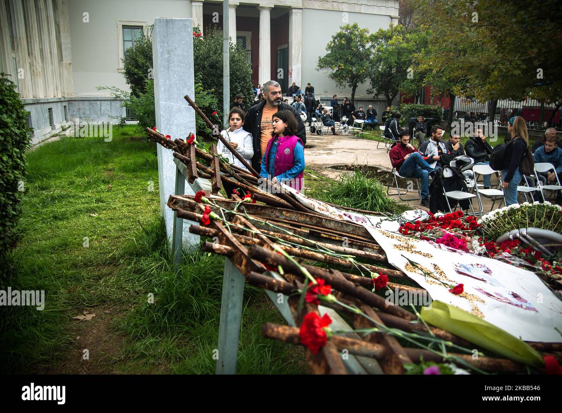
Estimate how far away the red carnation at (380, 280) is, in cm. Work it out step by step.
Edges: (380, 272), (380, 289)
Physical span ≈ 8.2 cm
Span in pixels = 289 - 272 = 17 px
Focal length ≈ 430 px
Distance from the camera = focal length * physical span / span in pixels = 430 * 8.2 / 17 = 207.4 cm
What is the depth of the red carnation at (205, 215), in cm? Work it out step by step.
Edges: (206, 205), (205, 225)
Physical span ≈ 10.6 cm
Span in pixels = sqrt((206 - 205)^2 + (225 - 205)^2) = 20 px
Distance from the camera = focal length * physical span / span in pixels = 430 * 10.6 / 20 = 227.9 cm
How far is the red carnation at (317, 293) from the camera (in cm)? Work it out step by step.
Edges: (305, 301), (326, 283)
Physical span ≈ 10.3 cm
Span in pixels = sqrt((326 - 305)^2 + (301 - 283)^2) = 28 px
Distance from the camera = focal length * physical span / span in pixels = 430 * 10.3 / 28 = 158.2 cm
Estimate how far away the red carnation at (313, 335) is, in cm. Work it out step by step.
Edges: (314, 311), (314, 354)
Physical span ≈ 13.6 cm
Span in pixels = 354 - 311 = 43 px
Distance from the camera = focal length * physical span / span in pixels = 430 * 13.6 / 43 = 136.0 cm
